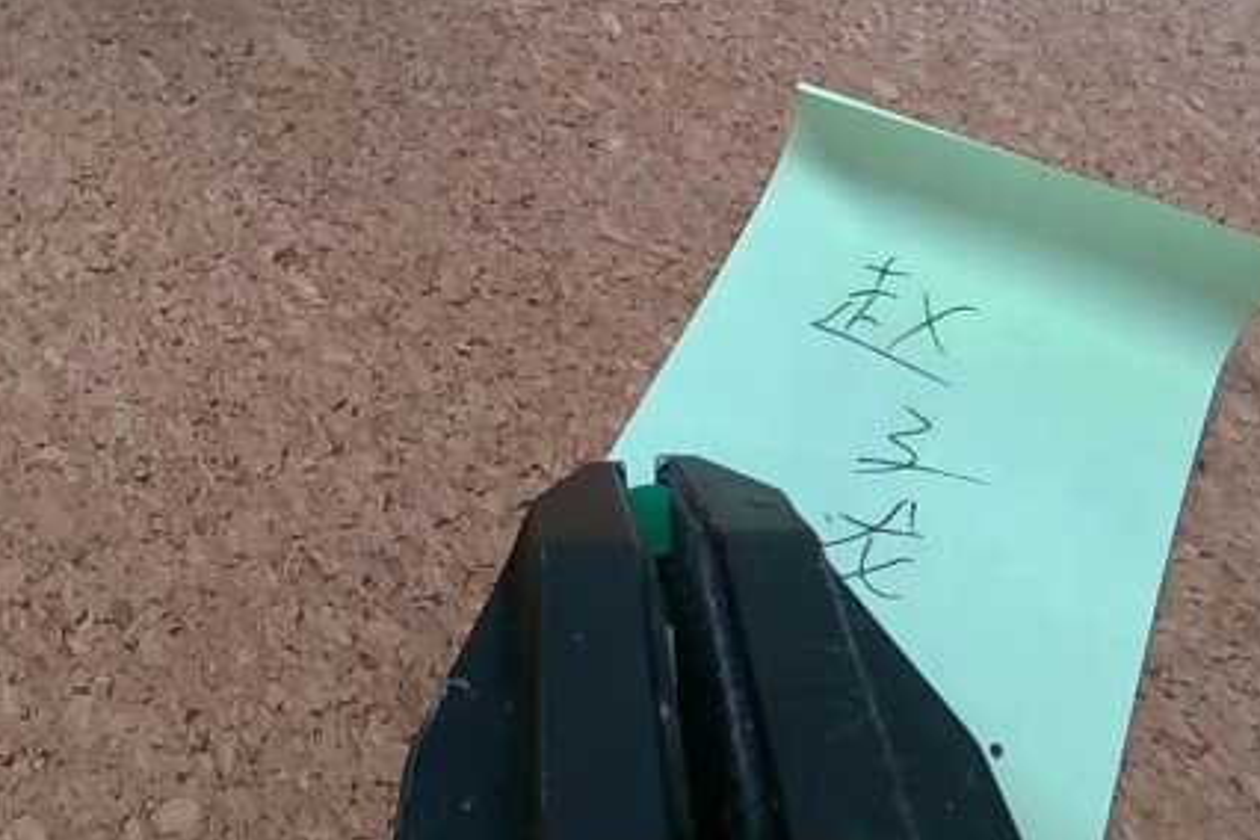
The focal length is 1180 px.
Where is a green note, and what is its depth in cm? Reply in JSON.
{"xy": [959, 341], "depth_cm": 12.5}
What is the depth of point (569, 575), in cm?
7.9
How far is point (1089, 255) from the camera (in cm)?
13.3
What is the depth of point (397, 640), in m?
0.101
